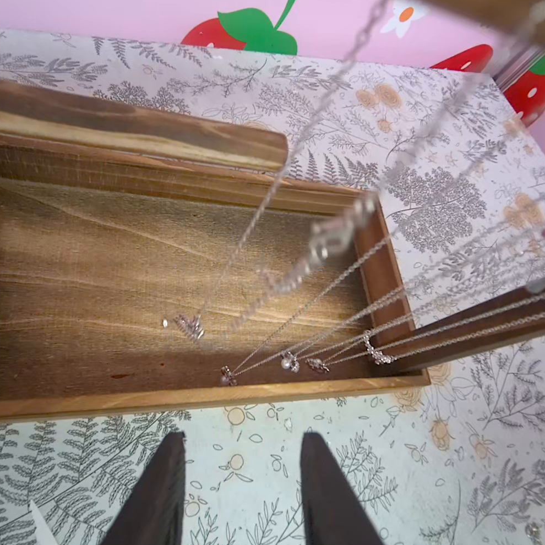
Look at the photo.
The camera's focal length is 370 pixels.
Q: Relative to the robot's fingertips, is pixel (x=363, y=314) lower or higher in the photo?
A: Higher
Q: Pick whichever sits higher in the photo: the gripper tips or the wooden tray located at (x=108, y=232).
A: The wooden tray located at (x=108, y=232)
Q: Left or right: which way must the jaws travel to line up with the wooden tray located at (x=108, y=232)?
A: Left
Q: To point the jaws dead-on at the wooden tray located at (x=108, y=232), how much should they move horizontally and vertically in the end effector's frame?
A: Left 98 mm, down 25 mm
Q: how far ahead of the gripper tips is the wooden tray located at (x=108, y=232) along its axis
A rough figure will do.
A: 165 mm
